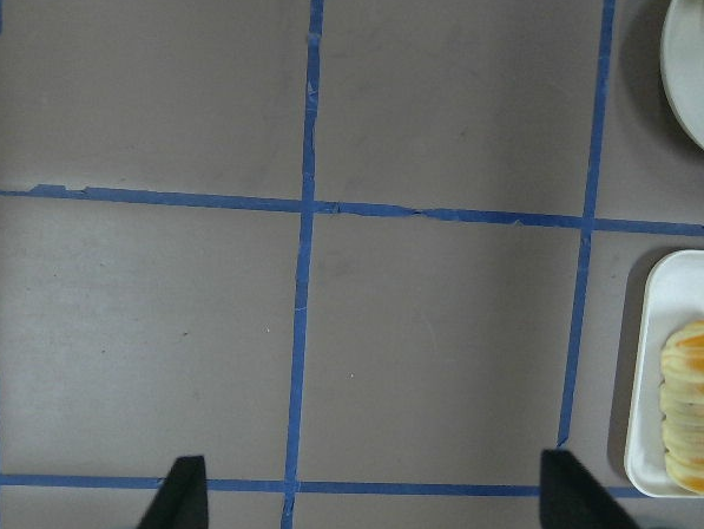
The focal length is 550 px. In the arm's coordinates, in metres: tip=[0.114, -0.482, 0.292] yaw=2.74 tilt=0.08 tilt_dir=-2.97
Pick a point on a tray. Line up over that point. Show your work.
Tray: at (653, 373)
Where the gripper would land: (322, 318)
Offset right in the image ≈ 0.292 m
Offset up in the image ≈ -0.056 m
Image right, in the arm's axes = (cos(yaw), sin(yaw)) = (cos(2.74), sin(2.74)) = (-0.920, 0.391)
Image up, in the arm's axes = (-sin(yaw), cos(yaw)) = (-0.391, -0.920)
Move = offset right × image right + offset up × image up = 0.292 × (-0.920, 0.391) + (-0.056) × (-0.391, -0.920) = (-0.247, 0.166) m
New position = tip + move = (0.114, -0.482) + (-0.247, 0.166) = (-0.133, -0.316) m
Distance to move = √((-0.247)² + 0.166²) = 0.298 m
Lined up already (within 0.02 m)? 0.298 ≥ 0.02, so no
